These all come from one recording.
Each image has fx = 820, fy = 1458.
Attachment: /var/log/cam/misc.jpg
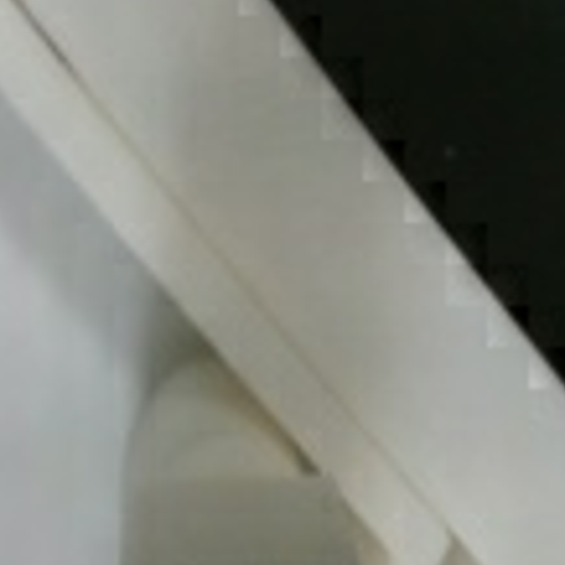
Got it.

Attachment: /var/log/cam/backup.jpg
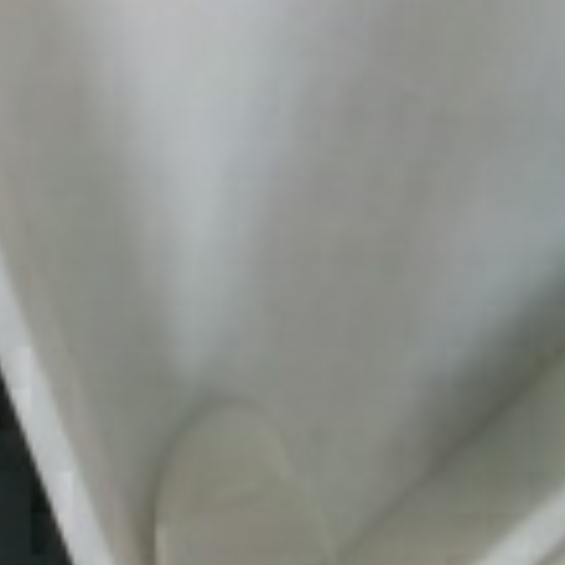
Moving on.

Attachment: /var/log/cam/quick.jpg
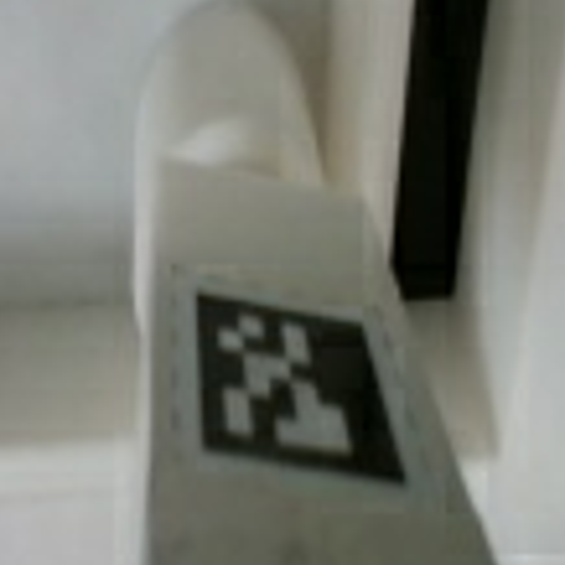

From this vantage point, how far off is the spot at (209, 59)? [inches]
5.5 inches
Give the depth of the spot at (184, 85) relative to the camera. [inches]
5.4 inches
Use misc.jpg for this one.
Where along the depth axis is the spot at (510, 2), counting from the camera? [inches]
6.0 inches
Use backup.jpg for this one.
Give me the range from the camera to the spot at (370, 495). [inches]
7.6 inches
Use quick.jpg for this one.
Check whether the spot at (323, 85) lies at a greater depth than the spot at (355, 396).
yep
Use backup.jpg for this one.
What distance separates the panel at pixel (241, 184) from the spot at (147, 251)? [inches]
0.8 inches
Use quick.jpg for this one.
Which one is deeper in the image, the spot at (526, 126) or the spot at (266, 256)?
the spot at (526, 126)
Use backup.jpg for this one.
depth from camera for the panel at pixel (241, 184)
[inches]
6.9 inches
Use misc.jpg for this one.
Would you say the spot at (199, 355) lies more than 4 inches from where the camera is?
yep
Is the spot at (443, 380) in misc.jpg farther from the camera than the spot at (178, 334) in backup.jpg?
nope
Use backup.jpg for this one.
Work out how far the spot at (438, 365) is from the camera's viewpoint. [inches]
7.6 inches
